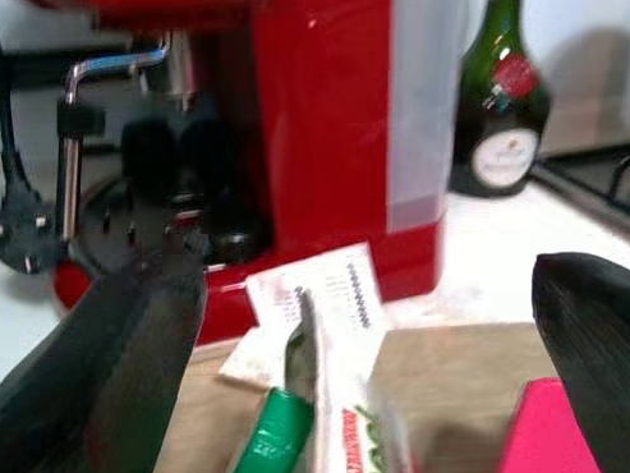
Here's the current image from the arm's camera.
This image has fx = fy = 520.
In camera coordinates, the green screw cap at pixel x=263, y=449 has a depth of 138 millimetres.
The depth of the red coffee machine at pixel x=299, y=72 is 253 millimetres.
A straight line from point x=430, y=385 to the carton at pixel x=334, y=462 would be 150 millimetres long.
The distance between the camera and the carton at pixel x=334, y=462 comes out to 126 millimetres.
